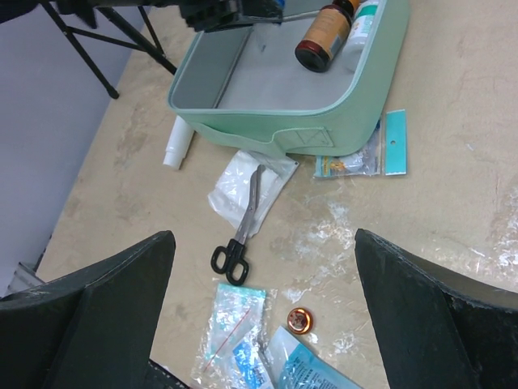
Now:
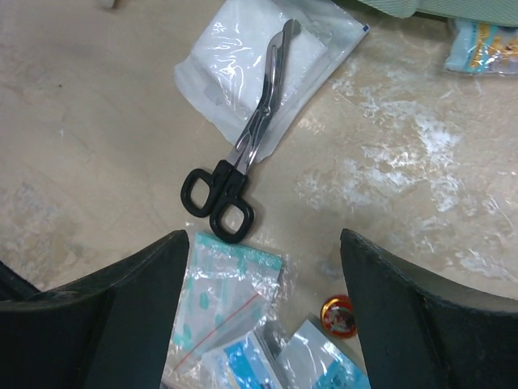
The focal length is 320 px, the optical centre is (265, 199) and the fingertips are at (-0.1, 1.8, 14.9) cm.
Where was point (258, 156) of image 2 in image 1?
[249, 234]
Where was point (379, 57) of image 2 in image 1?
[306, 175]
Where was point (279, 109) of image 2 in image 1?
[258, 208]
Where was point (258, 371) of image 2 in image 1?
[252, 362]
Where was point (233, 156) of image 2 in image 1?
[237, 236]
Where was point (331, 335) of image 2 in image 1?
[294, 333]
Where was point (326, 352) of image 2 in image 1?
[291, 343]
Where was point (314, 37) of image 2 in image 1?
[271, 170]
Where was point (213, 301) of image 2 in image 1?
[227, 324]
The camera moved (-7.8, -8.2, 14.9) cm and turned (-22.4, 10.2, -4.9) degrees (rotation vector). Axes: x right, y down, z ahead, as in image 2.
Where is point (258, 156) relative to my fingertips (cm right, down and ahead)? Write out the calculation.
Same point in image 1: (249, 234)
Lens distortion: small
With the camera's turn undone = (249, 234) rotated by (22.4, -10.2, 4.9) degrees = (191, 101)
Shift in x = 191 - 258 = -67 px
Pixels from centre = 191 - 265 = -74 px
Depth = (focal length × move right - pixels from centre × move ahead) / shift = (320 × (-7.8) - (-74) × 14.9) / (-67) = (-2496 - (-1102.6)) / (-67) = -1393.4 / (-67) = 20.8 cm
Right of the camera = (x - centre x) × depth / focal length = (258 - 265) × 20.8 / 320 = -0.5 cm
Down from the camera = (y - centre y) × depth / focal length = (156 - 199) × 20.8 / 320 = -2.8 cm
From the fingertips = (right, down, depth) - fingertips = (-0.5, -2.8, 20.8) - (-0.1, 1.8, 14.9) = (-0.4, -4.6, 5.9) cm
Between the fingers? no
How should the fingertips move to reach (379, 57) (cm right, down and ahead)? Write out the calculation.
Same point in image 1: (306, 175)
Lens distortion: small
With the camera's turn undone = (306, 175) rotated by (22.4, -10.2, 4.9) degrees = (257, 40)
Shift in x = 257 - 379 = -122 px
Pixels from centre = 257 - 265 = -8 px
Depth = (focal length × move right - pixels from centre × move ahead) / shift = (320 × (-7.8) - (-8) × 14.9) / (-122) = (-2496 - (-119.2)) / (-122) = -2376.8 / (-122) = 19.5 cm
Right of the camera ≈ 7.0 cm
Down from the camera ≈ -8.8 cm
From the fingertips = (right, down, depth) - fingertips = (7.0, -8.8, 19.5) - (-0.1, 1.8, 14.9) = (7.1, -10.6, 4.6) cm
Between the fingers? no
